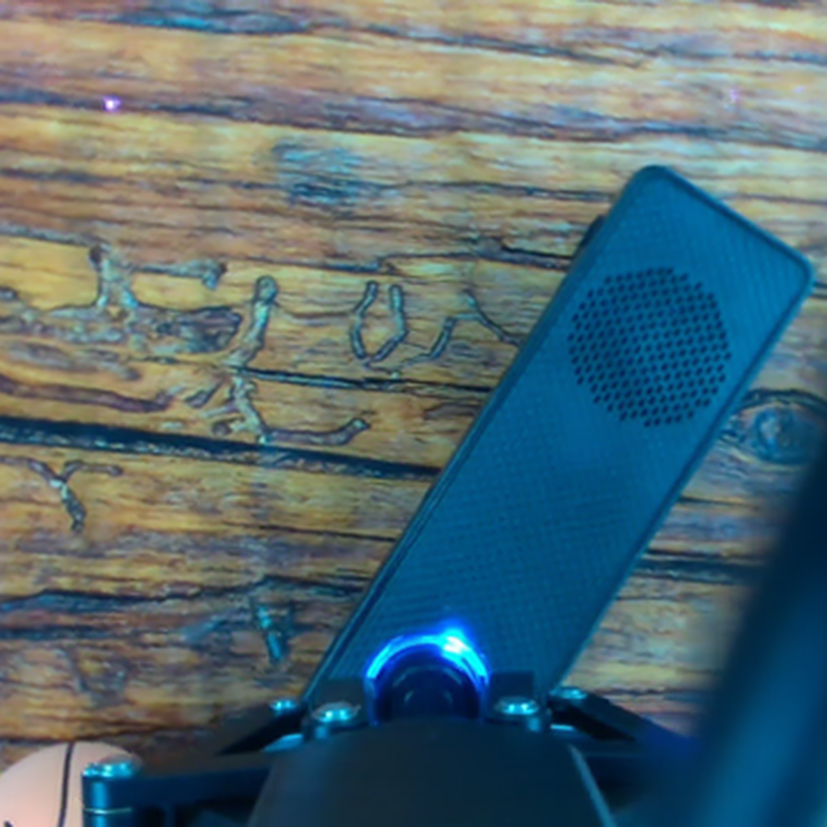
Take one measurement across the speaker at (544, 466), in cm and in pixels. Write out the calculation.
Actual size ≈ 5.7 cm
Edge pixels: (476, 423), (651, 534)
Size in pixels = sqrt((651 - 476)^2 + (534 - 423)^2) = 207 px
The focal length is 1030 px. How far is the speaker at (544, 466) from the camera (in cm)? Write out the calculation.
Depth = focal length * actual size / size in pixels = 1030 * 5.7 / 207 = 28.4 cm
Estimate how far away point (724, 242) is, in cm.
28.4
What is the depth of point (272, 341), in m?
0.330
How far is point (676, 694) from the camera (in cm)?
34.8
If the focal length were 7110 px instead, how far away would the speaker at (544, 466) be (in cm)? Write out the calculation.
Depth = focal length * actual size / size in pixels = 7110 * 5.7 / 207 = 195.8 cm
